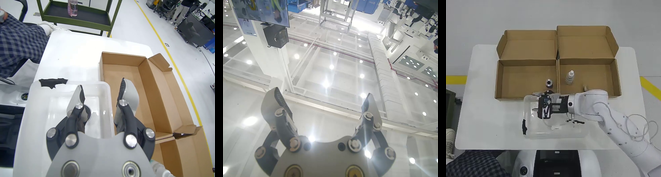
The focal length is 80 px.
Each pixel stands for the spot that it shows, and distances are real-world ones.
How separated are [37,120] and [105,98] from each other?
0.20m

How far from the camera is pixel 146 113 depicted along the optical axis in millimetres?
313

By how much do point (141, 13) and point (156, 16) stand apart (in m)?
0.69

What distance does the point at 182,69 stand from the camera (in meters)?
1.51

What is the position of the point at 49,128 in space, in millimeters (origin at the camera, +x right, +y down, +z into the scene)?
(-167, 132, 235)

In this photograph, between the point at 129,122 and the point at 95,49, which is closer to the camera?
the point at 129,122

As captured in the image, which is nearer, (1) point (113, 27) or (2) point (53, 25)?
(2) point (53, 25)

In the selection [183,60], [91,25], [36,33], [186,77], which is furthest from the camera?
[183,60]

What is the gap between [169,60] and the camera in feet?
4.96

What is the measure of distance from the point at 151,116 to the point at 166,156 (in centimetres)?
13.9

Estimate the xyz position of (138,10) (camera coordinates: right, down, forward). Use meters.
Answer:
(1.023, -2.271, 2.278)

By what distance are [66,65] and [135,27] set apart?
2.05m

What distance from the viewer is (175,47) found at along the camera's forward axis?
5.953ft

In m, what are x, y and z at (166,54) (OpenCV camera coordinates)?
(1.271, -0.623, 1.571)

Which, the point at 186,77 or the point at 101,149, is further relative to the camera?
the point at 186,77

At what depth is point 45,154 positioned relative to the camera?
0.677 ft

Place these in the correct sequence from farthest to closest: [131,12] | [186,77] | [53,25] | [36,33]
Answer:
[131,12], [186,77], [53,25], [36,33]

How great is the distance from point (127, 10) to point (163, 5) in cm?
149.4

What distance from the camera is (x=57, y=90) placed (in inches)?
9.33

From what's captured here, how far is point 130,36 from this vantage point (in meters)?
1.55

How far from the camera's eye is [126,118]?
7.4cm

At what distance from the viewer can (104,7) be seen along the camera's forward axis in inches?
54.94

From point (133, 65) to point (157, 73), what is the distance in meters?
0.12
